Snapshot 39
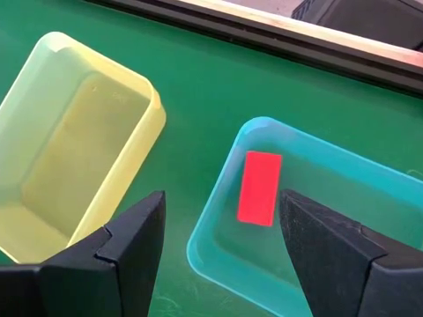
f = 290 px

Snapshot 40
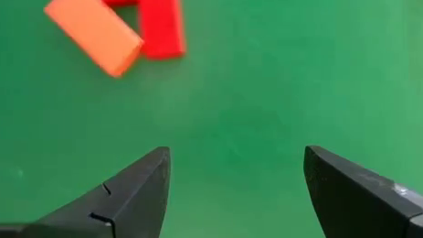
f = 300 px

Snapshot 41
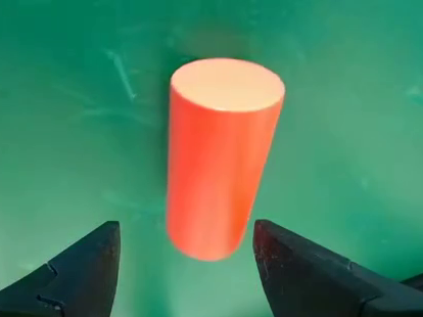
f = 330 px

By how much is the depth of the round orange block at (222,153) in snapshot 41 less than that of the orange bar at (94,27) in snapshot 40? 112 mm
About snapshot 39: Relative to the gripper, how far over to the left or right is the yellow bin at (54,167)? 182 mm left
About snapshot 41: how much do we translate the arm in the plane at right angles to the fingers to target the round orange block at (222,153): 6 mm right, 29 mm up
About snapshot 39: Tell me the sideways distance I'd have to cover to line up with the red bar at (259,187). 40 mm right
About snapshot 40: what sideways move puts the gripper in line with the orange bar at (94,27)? 97 mm left
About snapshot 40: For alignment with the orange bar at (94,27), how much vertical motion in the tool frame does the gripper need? 36 mm up
